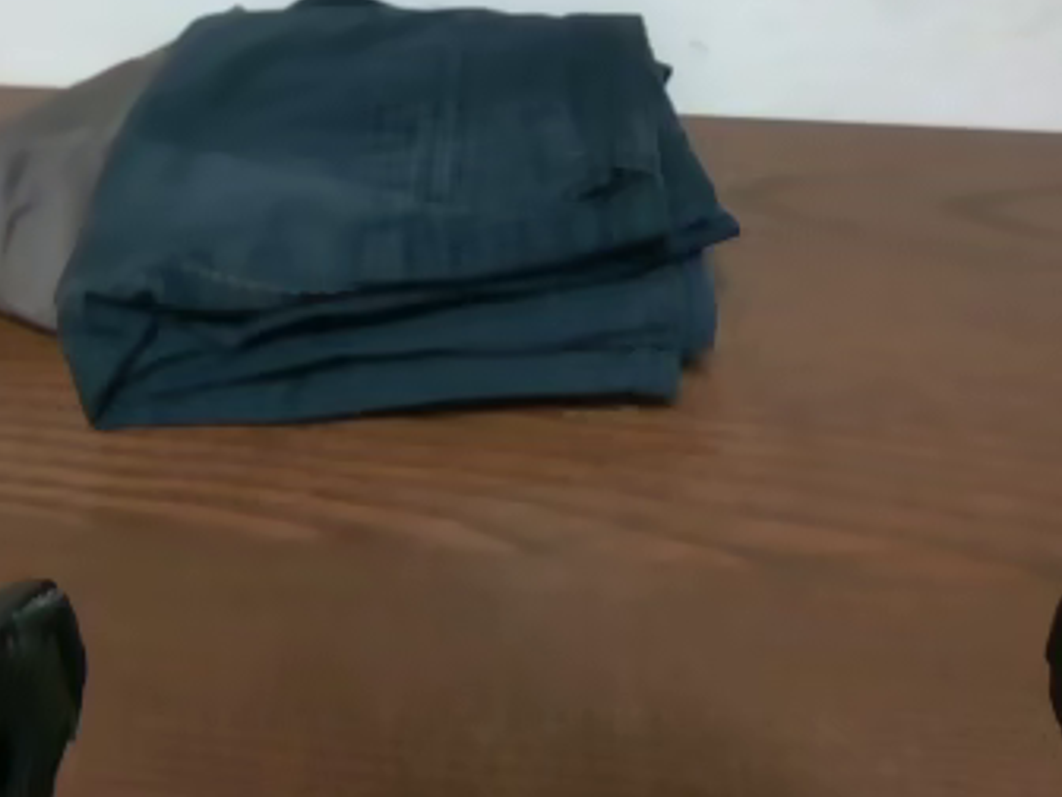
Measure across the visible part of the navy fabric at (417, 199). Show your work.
Real size ≈ 24.2 cm
Edges: (88, 212), (714, 189)
Apparent size = √((714 − 88)² + (212 − 189)²) = 626 px
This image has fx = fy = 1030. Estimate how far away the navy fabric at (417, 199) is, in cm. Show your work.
Distance from the camera = focal length × real size ÷ apparent size = 1030 × 24.2 ÷ 626 = 39.8 cm
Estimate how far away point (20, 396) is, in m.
0.375
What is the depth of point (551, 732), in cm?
26.6
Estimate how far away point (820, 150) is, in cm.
57.7
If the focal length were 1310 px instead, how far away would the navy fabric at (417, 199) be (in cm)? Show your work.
Distance from the camera = focal length × real size ÷ apparent size = 1310 × 24.2 ÷ 626 = 50.6 cm
